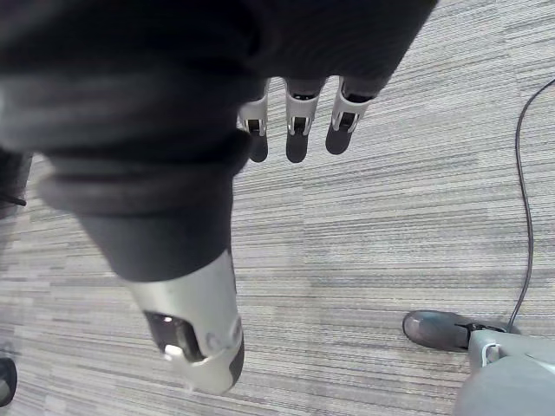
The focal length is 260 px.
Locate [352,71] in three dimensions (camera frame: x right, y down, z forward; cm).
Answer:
(2.1, -3.7, 6.6)

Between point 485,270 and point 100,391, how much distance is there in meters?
1.12

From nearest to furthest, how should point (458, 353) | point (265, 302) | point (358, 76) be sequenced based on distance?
point (358, 76)
point (458, 353)
point (265, 302)

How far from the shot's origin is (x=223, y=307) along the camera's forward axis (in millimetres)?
69

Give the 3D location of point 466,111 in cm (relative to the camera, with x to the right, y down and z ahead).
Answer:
(42.3, -23.2, 56.2)

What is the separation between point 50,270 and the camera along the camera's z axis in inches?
47.99

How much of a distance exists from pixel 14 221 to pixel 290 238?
4.410ft

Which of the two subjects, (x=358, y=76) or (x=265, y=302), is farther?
(x=265, y=302)

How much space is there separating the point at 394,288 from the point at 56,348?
4.141 feet

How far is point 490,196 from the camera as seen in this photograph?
0.51 m

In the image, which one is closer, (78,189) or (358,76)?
(78,189)

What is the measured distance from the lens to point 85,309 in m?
1.00

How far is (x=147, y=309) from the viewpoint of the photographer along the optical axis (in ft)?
0.21

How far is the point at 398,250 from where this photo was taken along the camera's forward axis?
0.55m

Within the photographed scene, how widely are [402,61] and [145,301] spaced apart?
81.0 cm

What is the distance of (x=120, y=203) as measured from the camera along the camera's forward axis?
0.05 m

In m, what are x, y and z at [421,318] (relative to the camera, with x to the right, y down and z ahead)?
(0.291, 0.193, 0.505)

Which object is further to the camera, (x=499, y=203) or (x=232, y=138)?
(x=499, y=203)

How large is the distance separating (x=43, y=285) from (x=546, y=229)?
1751mm

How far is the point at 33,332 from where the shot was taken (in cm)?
115.5

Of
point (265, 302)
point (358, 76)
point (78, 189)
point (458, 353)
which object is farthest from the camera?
point (265, 302)

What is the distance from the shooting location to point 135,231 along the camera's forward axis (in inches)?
2.05

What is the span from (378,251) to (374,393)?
280mm
